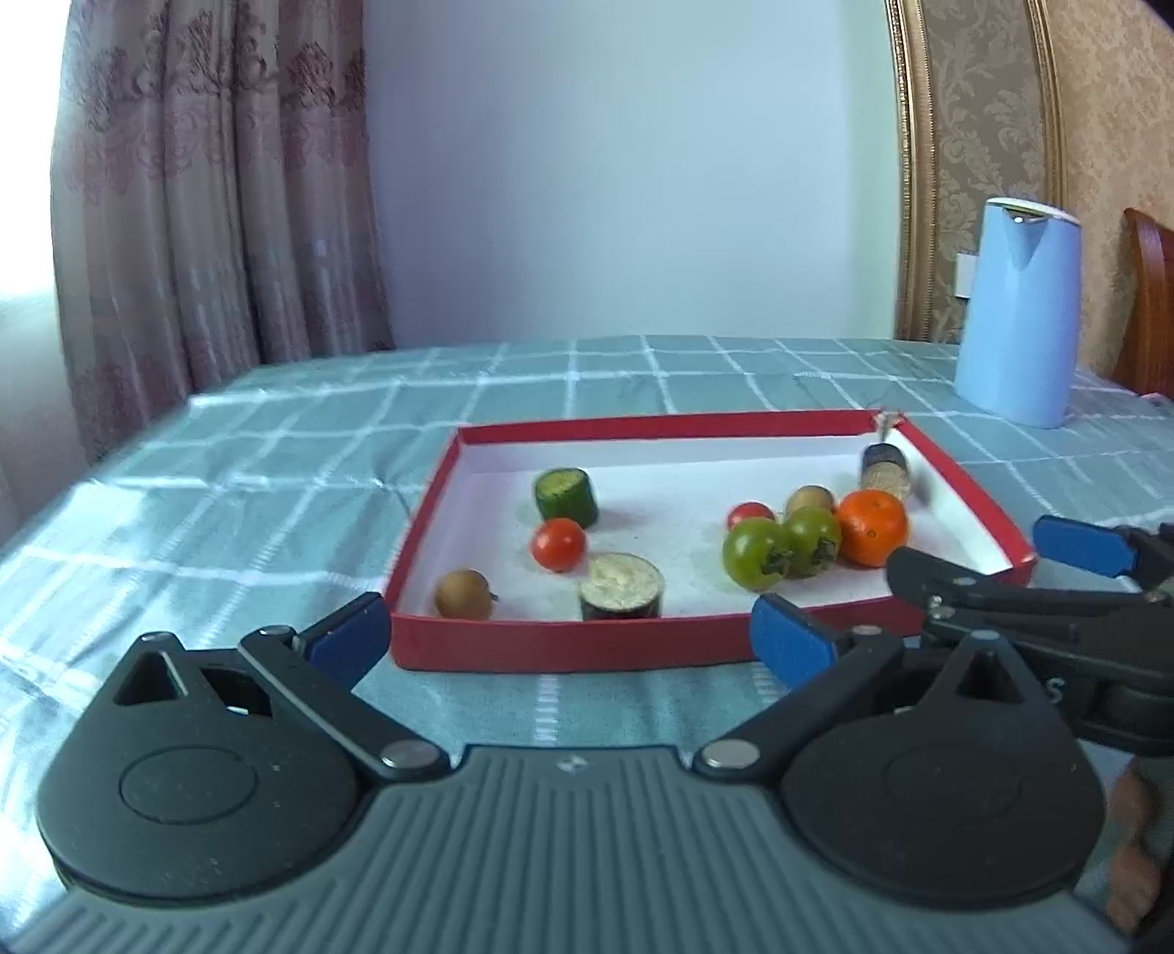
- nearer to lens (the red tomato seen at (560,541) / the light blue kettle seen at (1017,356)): the red tomato
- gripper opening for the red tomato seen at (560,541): 1.0 inches
